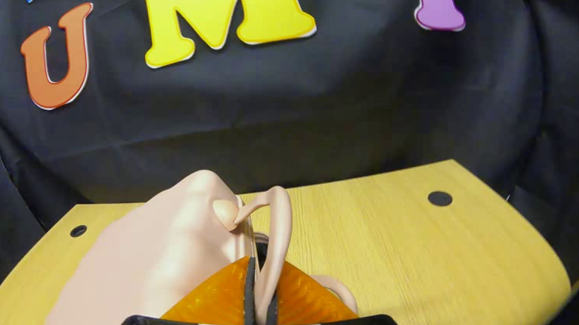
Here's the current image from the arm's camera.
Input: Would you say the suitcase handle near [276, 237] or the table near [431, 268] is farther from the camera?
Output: the table
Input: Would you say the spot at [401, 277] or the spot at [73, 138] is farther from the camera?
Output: the spot at [73, 138]
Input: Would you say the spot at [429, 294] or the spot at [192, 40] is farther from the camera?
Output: the spot at [192, 40]
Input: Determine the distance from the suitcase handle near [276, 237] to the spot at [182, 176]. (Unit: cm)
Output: 45.3 cm
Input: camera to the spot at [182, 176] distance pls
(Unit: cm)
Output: 50.2 cm
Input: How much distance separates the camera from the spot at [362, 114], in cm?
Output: 45.4 cm
